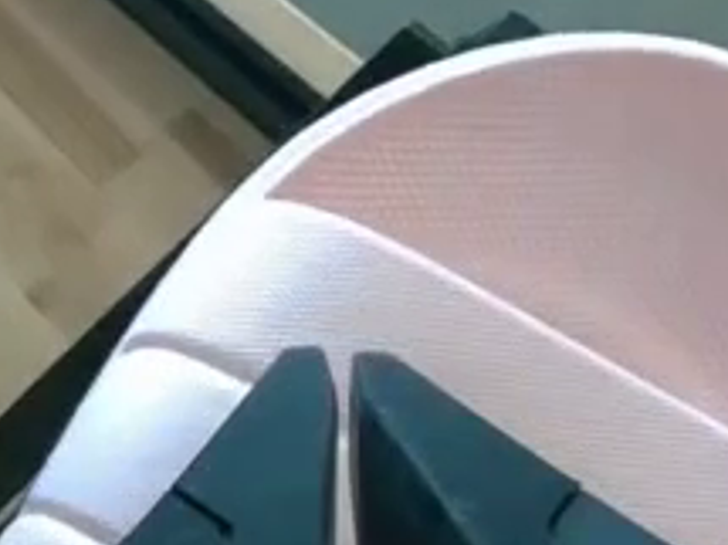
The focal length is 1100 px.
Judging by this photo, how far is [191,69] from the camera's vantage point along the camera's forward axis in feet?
1.268

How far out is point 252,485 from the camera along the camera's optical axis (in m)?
0.076

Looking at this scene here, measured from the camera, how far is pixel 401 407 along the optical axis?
0.091 meters

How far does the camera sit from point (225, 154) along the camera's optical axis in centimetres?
37.6

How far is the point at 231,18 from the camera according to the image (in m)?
0.377

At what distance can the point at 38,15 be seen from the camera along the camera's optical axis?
403 millimetres

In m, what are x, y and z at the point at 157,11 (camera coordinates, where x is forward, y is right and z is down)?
(0.385, -0.074, -0.093)

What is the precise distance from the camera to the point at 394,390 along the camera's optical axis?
0.095 metres

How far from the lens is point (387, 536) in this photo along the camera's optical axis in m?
0.089

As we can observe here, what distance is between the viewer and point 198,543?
0.068m
